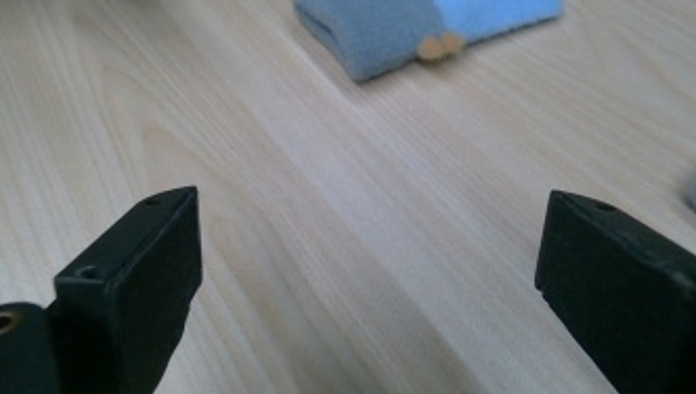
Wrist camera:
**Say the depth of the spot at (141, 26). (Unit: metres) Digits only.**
0.206

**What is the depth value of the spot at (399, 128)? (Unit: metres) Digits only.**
0.176

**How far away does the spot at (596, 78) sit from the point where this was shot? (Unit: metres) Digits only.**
0.190

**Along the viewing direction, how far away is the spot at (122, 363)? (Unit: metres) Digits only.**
0.063

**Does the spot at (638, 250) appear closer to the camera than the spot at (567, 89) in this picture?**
Yes.

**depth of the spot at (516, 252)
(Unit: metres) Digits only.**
0.152

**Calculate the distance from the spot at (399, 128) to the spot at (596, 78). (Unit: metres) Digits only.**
0.086

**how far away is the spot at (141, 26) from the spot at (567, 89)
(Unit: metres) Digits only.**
0.190

